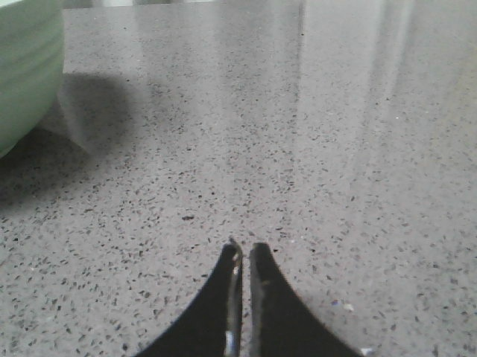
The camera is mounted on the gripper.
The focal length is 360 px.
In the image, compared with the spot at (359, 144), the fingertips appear lower.
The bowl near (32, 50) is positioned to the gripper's left.
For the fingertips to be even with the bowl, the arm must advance 10cm.
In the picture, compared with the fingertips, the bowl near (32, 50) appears higher.
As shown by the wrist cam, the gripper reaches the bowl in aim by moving up.
